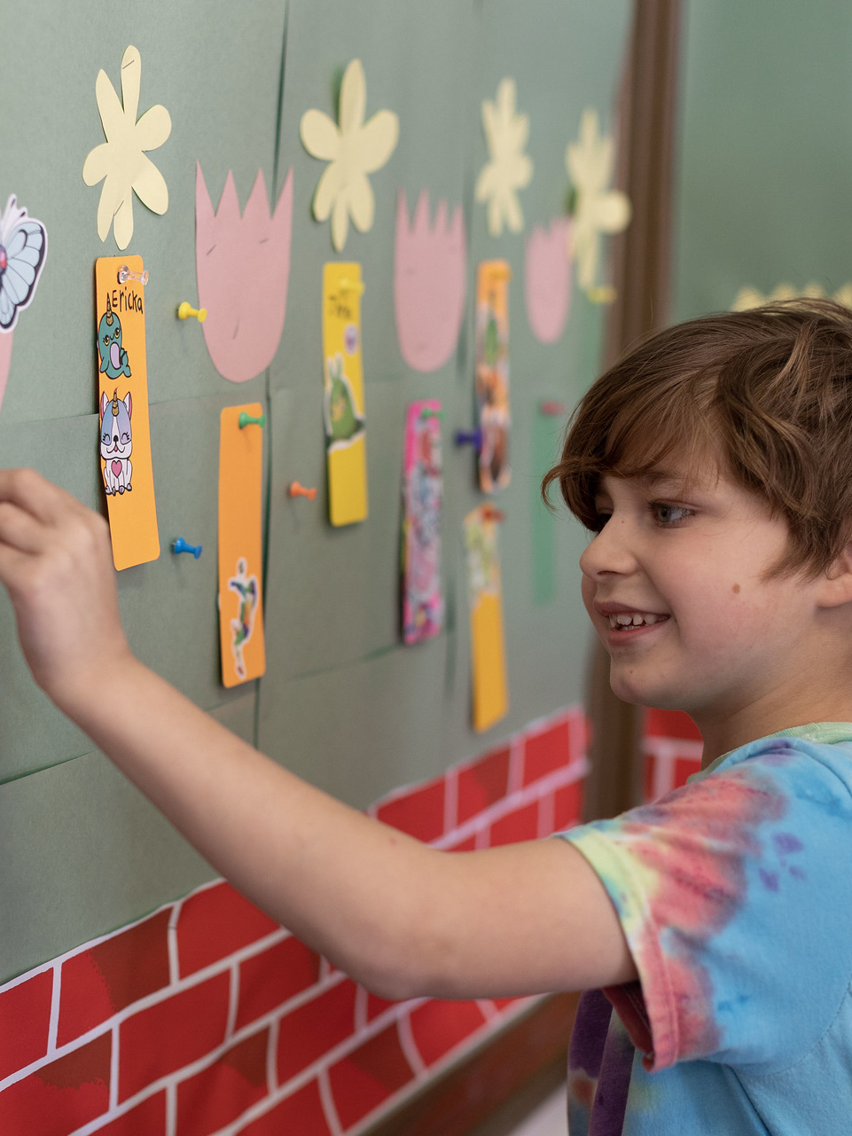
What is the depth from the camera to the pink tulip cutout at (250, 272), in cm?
106.0
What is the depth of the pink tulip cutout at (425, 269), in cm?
135.9
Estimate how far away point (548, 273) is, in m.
1.63
